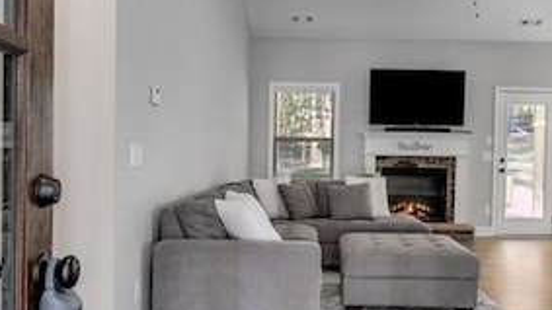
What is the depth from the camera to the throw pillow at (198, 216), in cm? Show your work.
Edge pixels: (175, 206), (228, 237)
Physical size parallel to the image plane ≈ 36.9 cm
Size in pixels = sqrt((228 - 175)^2 + (237 - 206)^2) = 61 px
Focal length ≈ 560 px
Depth = focal length * physical size / size in pixels = 560 * 36.9 / 61 = 338.8 cm
